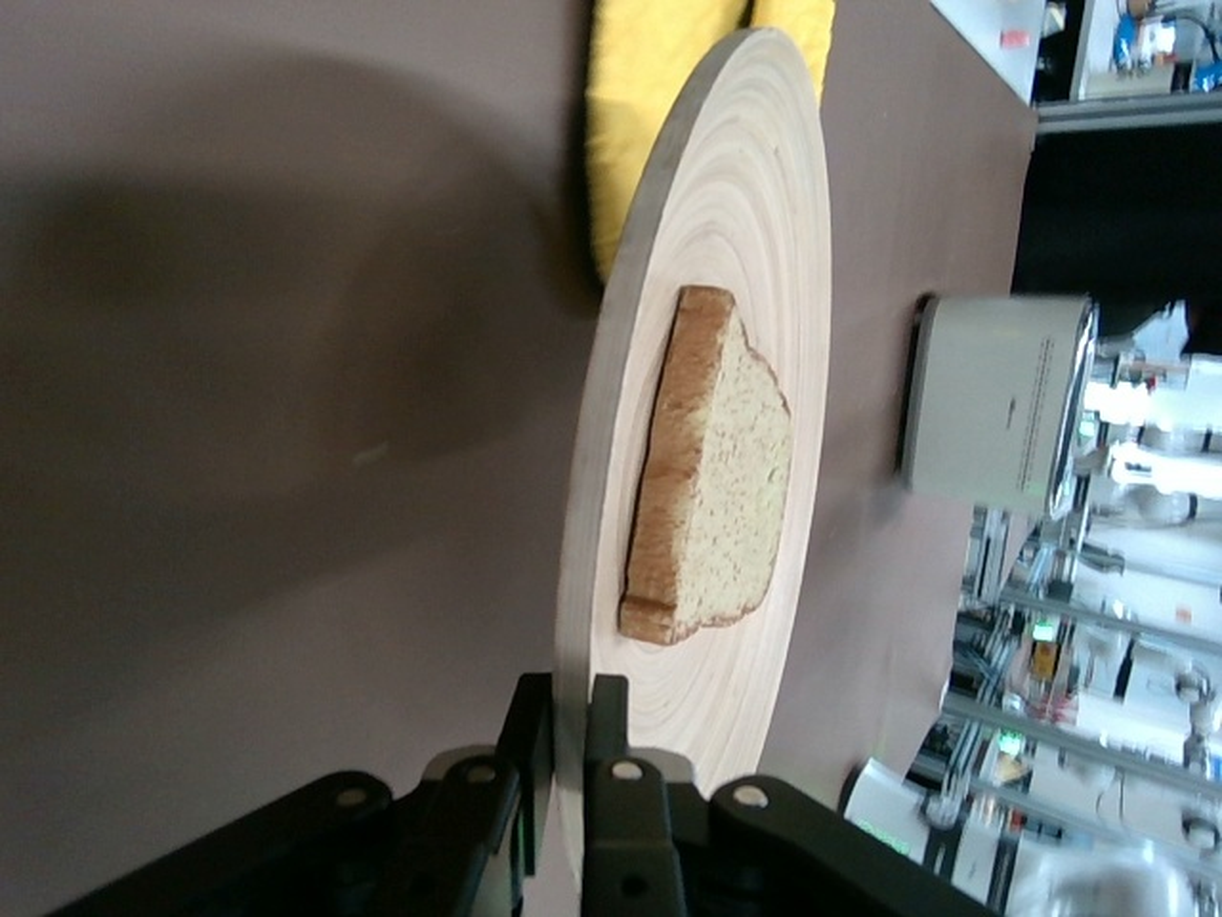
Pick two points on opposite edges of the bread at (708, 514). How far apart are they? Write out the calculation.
Physical span ≈ 8.9 cm
Edge pixels: (688, 636), (741, 321)
Apparent span = √((741 - 688)² + (636 - 321)²) = 319 px
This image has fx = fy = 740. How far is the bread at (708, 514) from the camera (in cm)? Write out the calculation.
Depth = focal length · physical span / apparent span = 740 · 8.9 / 319 = 20.6 cm
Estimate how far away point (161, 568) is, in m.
0.220
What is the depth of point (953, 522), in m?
1.349
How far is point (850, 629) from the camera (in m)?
0.883
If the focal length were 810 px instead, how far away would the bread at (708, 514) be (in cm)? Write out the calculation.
Depth = focal length · physical span / apparent span = 810 · 8.9 / 319 = 22.6 cm
